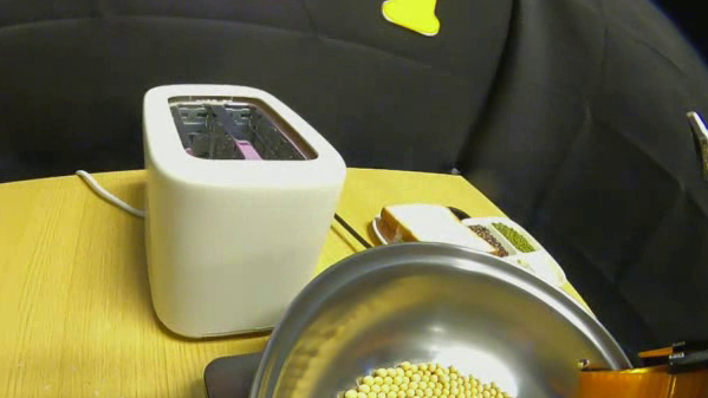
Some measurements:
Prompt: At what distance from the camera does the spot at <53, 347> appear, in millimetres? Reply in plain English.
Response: Close to 201 mm.

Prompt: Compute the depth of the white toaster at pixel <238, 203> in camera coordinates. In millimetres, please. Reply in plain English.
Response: Estimated at 202 mm.

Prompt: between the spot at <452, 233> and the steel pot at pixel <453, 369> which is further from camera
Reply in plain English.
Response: It would be the spot at <452, 233>.

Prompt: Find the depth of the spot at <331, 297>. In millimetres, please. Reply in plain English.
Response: That's 184 mm.

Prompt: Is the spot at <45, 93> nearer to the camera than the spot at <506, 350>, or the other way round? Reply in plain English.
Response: It looks like the spot at <506, 350> is nearer.

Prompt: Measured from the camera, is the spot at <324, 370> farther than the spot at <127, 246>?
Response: No

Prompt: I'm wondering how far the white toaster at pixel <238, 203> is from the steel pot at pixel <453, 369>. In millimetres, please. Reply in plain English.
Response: Just about 197 mm.

